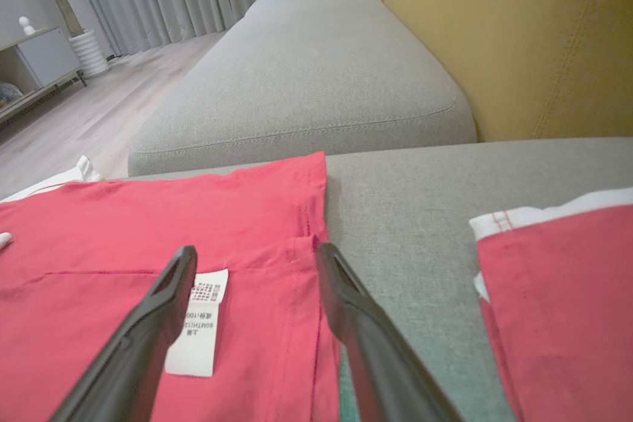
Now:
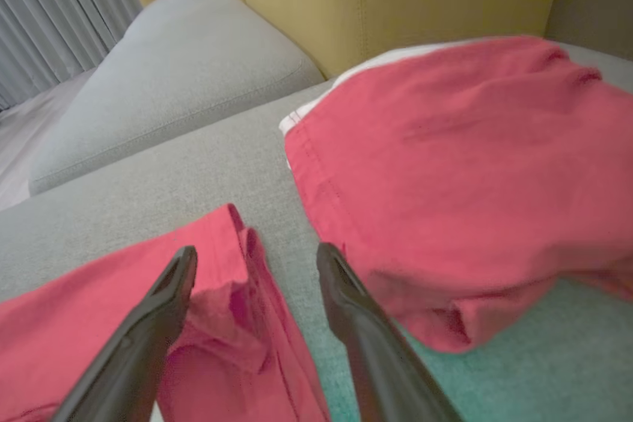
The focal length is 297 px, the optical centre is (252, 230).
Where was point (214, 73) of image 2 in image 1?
[349, 88]
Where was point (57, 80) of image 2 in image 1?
[169, 40]
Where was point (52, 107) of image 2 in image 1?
[158, 66]
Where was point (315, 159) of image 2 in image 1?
[536, 309]
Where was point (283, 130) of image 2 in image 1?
[478, 230]
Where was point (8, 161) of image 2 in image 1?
[108, 108]
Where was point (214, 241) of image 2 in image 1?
hidden
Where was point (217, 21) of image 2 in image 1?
[356, 22]
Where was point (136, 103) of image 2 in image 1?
[255, 99]
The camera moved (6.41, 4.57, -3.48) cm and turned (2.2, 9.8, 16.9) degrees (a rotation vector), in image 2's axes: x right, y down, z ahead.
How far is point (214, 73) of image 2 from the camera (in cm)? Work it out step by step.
Match in image 1: (349, 88)
Lens distortion: small
Without the rotation = (349, 88) rotated by (-2.2, -9.8, -16.9) degrees = (254, 92)
Parallax in x = 254 - 214 = 40 px
Pixels from centre = 254 - 252 = 2 px
Depth = (focal length * move right - pixels from centre * move ahead) / parallax = (297 * 6.41 - 2 * (-3.48)) / 40 = (1903.77 - (-6.96)) / 40 = 1910.73 / 40 = 47.8 cm
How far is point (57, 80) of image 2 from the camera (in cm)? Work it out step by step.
Match in image 1: (169, 40)
Lens distortion: small
Without the rotation = (169, 40) rotated by (-2.2, -9.8, -16.9) degrees = (59, 82)
Parallax in x = 59 - 57 = 2 px, too small to triangulate
Estimated depth: about 317.0 cm
